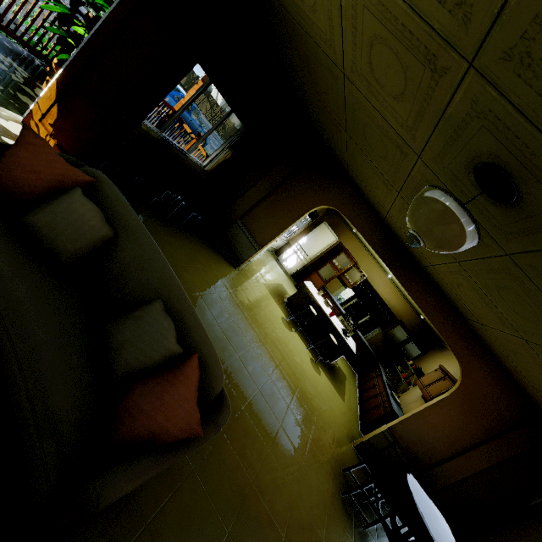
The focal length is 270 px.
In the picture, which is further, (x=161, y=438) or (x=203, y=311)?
(x=203, y=311)

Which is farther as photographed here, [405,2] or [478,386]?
[478,386]

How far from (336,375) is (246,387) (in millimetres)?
4350

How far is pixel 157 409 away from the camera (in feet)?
4.17

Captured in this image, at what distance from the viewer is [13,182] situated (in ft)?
4.99

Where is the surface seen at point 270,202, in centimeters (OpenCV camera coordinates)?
(-1, -139, 551)

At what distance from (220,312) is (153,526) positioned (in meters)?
2.53

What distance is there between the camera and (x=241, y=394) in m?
3.15

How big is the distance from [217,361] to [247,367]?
215 cm

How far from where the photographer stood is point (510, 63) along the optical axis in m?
1.09

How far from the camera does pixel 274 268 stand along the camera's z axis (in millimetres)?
8852

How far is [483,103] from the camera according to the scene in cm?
133

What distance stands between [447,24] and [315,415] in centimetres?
474

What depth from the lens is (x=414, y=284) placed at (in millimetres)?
4727

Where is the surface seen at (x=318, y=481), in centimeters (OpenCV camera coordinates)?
(58, 258, 332)

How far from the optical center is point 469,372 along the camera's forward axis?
4469 millimetres

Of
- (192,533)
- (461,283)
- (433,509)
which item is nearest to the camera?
(192,533)

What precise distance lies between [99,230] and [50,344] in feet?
2.30

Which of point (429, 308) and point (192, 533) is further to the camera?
point (429, 308)

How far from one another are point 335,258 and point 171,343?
350 inches

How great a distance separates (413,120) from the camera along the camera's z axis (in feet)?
6.35

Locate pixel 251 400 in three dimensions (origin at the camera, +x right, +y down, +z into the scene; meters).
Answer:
(-0.23, 1.55, 3.24)

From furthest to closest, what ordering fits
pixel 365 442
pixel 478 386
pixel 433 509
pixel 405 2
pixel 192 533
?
pixel 365 442
pixel 478 386
pixel 433 509
pixel 192 533
pixel 405 2
